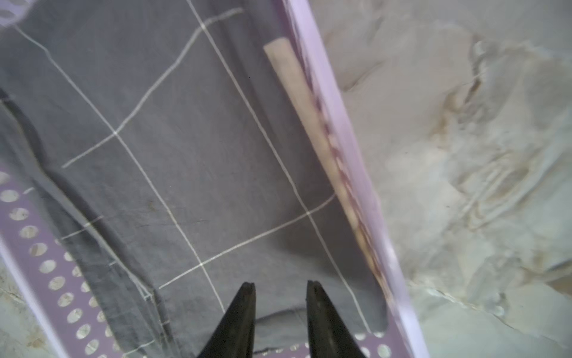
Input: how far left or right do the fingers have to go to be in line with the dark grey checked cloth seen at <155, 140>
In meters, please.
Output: Looks like 0.071 m to the left.
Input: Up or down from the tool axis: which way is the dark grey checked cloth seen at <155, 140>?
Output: The gripper should go up.
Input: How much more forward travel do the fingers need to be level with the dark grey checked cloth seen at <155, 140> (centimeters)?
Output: About 4.5 cm along the axis.
